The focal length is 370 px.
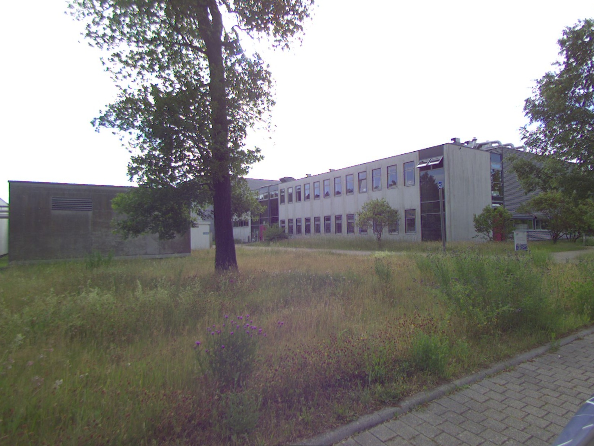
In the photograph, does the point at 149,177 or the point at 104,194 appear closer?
the point at 149,177

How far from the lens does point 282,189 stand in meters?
49.9

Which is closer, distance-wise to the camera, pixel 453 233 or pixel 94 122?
pixel 94 122

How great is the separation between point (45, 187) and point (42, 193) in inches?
12.0

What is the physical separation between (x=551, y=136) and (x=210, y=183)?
14874 mm

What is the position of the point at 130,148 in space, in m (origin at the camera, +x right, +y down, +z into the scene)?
(-6.19, -2.68, 13.81)

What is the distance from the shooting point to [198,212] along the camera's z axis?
37.4ft

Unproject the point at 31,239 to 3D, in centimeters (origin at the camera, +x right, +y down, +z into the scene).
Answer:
(-1278, 78, 1794)

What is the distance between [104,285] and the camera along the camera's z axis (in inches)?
347

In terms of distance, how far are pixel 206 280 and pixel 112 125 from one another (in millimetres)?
5077

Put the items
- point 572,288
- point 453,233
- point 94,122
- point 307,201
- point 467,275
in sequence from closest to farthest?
point 467,275 < point 572,288 < point 94,122 < point 453,233 < point 307,201

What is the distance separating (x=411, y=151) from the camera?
31.3 m

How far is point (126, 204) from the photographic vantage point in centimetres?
1173

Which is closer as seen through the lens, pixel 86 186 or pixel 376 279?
pixel 376 279

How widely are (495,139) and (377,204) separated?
47.0 ft

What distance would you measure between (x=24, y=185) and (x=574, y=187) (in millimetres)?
25568

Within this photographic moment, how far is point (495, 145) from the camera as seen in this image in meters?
33.2

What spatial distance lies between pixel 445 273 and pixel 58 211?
1922 centimetres

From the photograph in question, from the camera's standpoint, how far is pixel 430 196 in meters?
31.3

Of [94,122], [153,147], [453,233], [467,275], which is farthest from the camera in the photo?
[453,233]

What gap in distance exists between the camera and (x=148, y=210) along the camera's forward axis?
1182 cm

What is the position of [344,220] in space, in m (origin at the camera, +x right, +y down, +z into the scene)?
(4.99, -0.30, 38.65)

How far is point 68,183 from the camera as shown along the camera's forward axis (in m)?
18.8
